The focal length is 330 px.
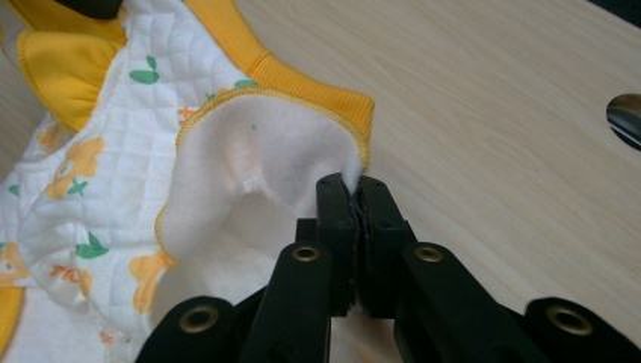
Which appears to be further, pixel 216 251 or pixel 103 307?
pixel 216 251

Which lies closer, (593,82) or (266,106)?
(266,106)

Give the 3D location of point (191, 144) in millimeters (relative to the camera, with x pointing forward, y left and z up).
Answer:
(103, 41, 12)

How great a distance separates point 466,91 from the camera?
235 mm

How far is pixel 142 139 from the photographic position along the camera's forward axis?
0.141 metres

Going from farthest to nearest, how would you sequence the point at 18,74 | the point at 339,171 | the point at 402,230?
the point at 18,74, the point at 339,171, the point at 402,230

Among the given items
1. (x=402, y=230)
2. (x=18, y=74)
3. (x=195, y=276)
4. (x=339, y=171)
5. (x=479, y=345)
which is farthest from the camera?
(x=18, y=74)

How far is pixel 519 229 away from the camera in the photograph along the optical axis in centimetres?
19.6

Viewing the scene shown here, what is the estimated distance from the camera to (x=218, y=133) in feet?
0.348

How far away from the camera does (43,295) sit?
0.174m

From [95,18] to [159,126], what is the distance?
5.6 cm

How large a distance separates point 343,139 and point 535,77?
218 mm

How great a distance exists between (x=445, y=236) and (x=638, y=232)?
0.386 feet

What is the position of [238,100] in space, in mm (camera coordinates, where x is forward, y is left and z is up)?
(101, 25, 25)

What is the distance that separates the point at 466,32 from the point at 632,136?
13.6 cm

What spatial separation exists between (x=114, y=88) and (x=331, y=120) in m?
0.115

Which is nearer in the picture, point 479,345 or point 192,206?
point 479,345

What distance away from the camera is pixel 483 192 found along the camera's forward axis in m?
0.204

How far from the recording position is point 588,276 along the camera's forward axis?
18.6 cm

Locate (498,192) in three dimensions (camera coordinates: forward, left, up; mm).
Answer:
(204, -111, -7)

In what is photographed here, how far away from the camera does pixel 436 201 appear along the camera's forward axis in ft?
0.660

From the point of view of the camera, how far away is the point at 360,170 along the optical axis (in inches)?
4.01

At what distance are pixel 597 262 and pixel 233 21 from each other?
0.231 metres
